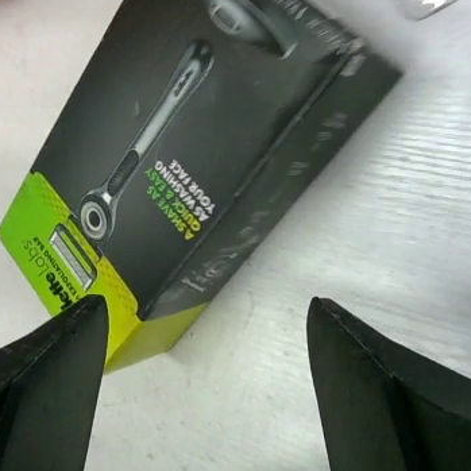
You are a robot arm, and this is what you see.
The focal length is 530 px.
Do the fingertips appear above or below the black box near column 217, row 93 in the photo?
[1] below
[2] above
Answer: 1
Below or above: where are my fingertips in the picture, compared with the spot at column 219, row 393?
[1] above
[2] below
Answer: 1
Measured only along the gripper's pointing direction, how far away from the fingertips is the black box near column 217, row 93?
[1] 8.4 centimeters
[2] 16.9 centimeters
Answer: 1
